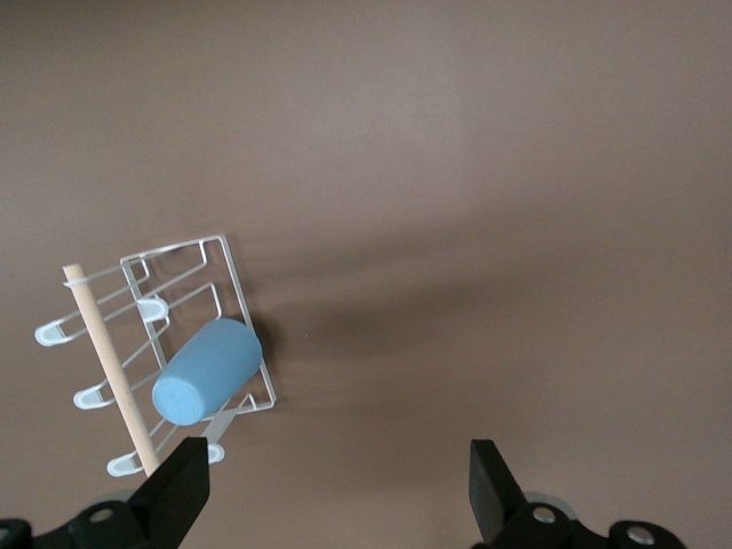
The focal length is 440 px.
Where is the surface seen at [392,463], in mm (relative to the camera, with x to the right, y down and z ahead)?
(31, 243, 583)

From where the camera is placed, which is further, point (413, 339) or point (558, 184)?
point (413, 339)

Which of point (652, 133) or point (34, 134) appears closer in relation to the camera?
point (652, 133)

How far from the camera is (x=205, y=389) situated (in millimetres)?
414

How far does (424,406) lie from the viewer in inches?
22.04

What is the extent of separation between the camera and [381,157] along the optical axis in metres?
0.489

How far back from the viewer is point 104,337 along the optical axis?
38.1cm

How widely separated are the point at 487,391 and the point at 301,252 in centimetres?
28.6

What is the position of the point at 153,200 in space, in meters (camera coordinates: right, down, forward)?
(-0.252, -0.092, 0.516)

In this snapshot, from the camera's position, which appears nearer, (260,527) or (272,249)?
(272,249)

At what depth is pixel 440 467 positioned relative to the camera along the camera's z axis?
22.82 inches

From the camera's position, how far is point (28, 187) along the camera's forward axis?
521 mm

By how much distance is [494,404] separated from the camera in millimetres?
553

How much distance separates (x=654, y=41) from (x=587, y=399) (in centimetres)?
40.2

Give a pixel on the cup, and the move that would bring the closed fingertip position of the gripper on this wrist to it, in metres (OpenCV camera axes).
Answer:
(208, 372), offset (-0.144, 0.027, 0.261)

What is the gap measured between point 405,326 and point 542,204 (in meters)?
0.210

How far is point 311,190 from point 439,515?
1.511 feet

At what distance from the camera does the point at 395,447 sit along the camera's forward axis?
1.892 feet

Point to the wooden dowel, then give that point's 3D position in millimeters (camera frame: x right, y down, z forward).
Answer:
(109, 359), at (-227, 70, 384)
